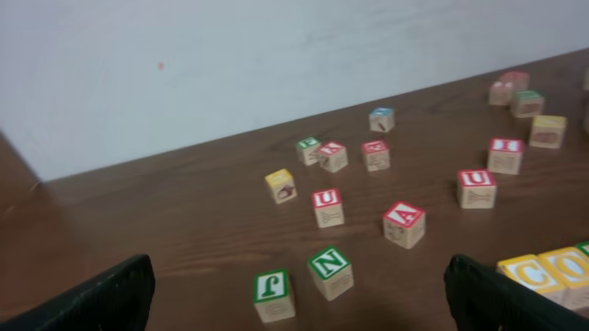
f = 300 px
> If a robot cleared objects in order of distance from the camera, farthest first, would the yellow-faced cube seen at (279, 179) be cleared before the green block seen at (329, 261)? Format: JSON
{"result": "yes"}
> Would the green block seen at (329, 261) need a longer hook than the yellow-faced cube seen at (279, 179) to pull it in to the camera? Format: JSON
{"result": "no"}
